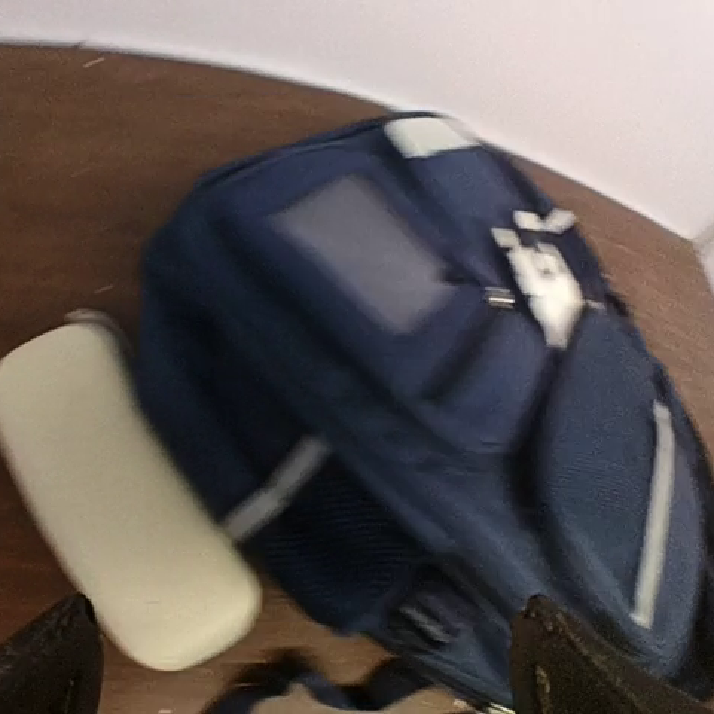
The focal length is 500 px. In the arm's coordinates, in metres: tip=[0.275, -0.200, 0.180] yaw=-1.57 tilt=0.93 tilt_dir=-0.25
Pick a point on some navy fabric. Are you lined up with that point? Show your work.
Navy fabric: pixel (485, 482)
Where the gripper would land if it went straight down: (214, 614)
Gap right in the image ≈ 0.095 m
Gap up in the image ≈ 0.052 m
Image right, in the arm's axes = (cos(yaw), sin(yaw)) = (cos(-1.57), sin(-1.57)) = (0.001, -1.000)
Image up, in the arm's axes = (-sin(yaw), cos(yaw)) = (1.000, 0.001)
Move = gap right × image right + gap up × image up = 0.095 × (0.001, -1.000) + 0.052 × (1.000, 0.001) = (0.052, -0.095) m
Goal = tip + move = (0.275, -0.200) + (0.052, -0.095) = (0.327, -0.295) m
Length of the move = √(0.052² + (-0.095)²) = 0.108 m
Lined up (within 0.02 m)? 0.108 ≥ 0.02, so no
